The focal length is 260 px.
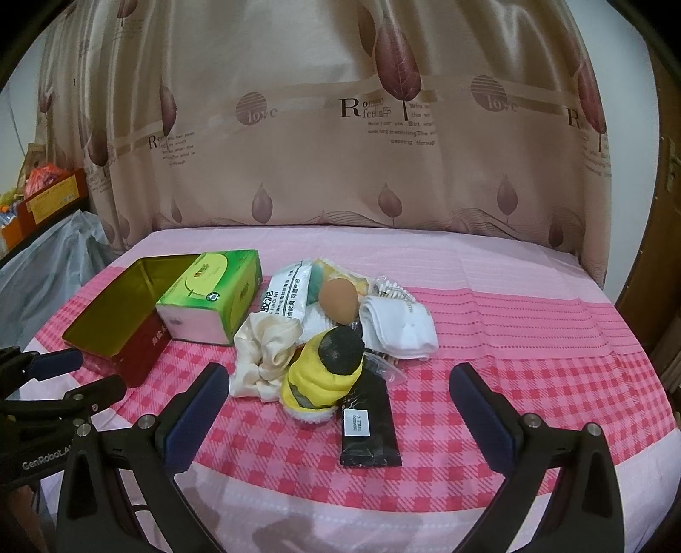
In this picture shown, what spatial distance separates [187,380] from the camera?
9.38 inches

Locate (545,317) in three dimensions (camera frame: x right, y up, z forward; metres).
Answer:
(0.300, -0.043, 0.293)

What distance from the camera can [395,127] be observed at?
37.2cm

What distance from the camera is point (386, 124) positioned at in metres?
0.380

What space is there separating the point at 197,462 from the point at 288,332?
0.483 feet

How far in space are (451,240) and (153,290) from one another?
59.6cm

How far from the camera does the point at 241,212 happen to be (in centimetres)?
56.2

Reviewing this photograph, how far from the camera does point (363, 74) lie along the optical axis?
0.354 m

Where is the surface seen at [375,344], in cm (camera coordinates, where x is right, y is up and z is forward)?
(3.3, -5.1, 23.4)

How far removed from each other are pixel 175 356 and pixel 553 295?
56.9 centimetres

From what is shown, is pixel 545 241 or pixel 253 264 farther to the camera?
pixel 545 241

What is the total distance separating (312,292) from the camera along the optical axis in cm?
30.3

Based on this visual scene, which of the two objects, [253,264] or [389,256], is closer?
[253,264]

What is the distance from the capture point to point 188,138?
46.6cm

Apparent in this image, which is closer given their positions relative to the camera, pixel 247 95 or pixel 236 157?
pixel 247 95

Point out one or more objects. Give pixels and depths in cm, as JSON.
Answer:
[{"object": "green tissue pack", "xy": [212, 306], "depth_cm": 25.2}]

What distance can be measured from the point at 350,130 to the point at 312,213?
19.5cm

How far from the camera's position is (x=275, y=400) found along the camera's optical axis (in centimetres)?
21.7
